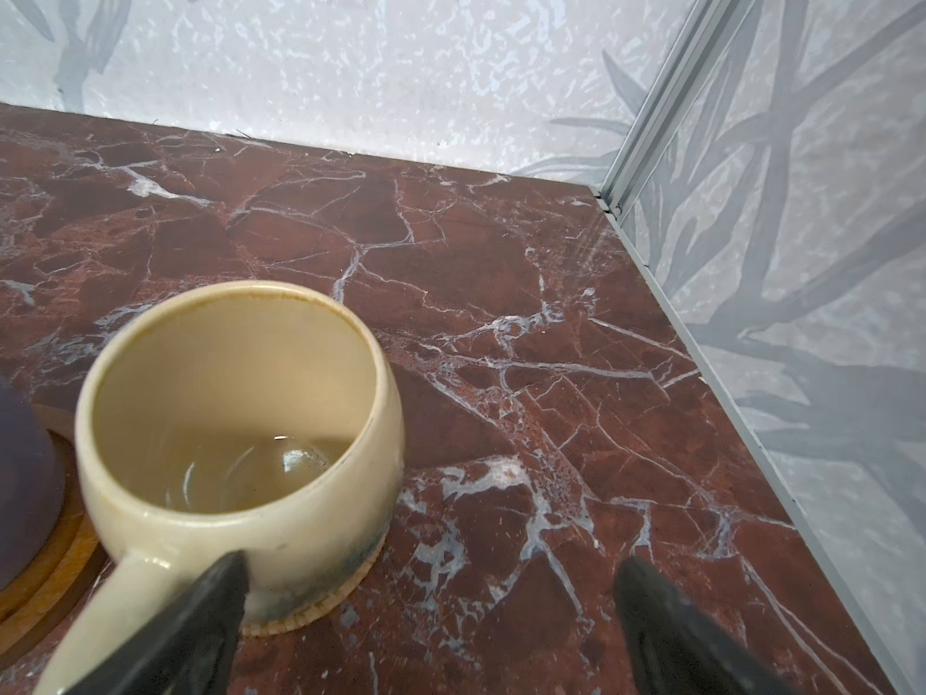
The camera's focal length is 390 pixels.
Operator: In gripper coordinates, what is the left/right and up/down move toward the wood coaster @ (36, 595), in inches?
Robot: 5.7 in left, 2.2 in down.
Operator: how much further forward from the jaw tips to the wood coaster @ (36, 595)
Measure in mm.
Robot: About 32 mm.
